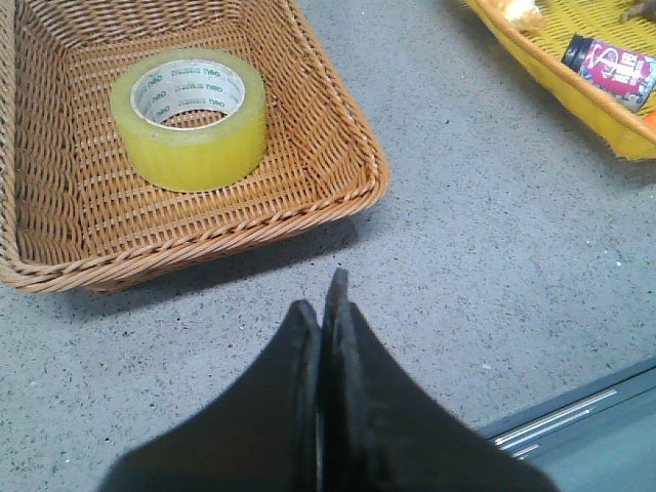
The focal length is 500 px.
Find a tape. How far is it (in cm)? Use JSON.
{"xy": [174, 82], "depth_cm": 40.1}
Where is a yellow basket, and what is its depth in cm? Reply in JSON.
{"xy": [538, 50], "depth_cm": 42.2}
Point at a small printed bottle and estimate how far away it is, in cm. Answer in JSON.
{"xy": [622, 72], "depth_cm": 43.0}
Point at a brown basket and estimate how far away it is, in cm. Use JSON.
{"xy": [83, 222], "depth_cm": 36.1}
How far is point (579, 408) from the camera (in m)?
0.307
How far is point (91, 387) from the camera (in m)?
0.304
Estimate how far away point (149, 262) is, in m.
0.280
